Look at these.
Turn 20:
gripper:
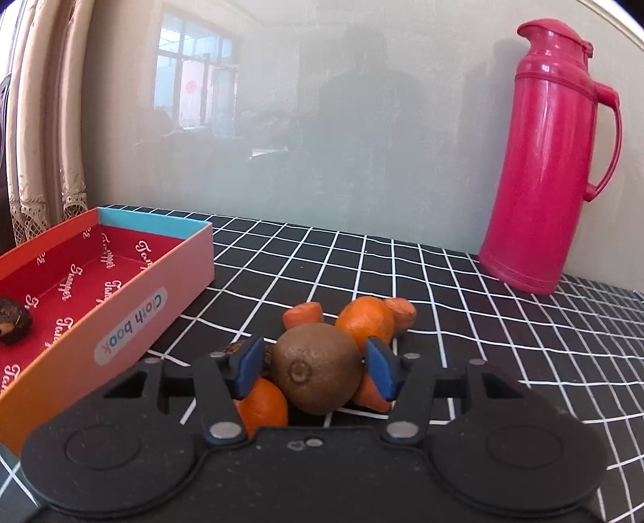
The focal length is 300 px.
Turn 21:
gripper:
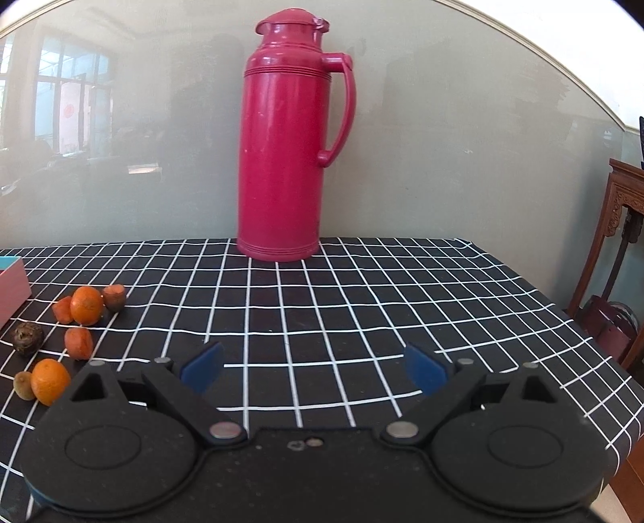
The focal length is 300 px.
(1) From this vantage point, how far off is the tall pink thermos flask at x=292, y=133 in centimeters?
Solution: Approx. 36 cm.
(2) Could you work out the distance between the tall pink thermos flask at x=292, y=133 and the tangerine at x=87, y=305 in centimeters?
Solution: Approx. 31 cm.
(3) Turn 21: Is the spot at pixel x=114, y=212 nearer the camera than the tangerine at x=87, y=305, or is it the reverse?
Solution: The tangerine at x=87, y=305.
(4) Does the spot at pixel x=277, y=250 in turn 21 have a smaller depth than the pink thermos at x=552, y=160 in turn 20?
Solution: No.
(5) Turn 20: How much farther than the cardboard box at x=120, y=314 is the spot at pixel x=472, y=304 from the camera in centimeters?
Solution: Approx. 13 cm.
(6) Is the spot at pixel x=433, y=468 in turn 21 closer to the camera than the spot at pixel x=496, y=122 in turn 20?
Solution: Yes.
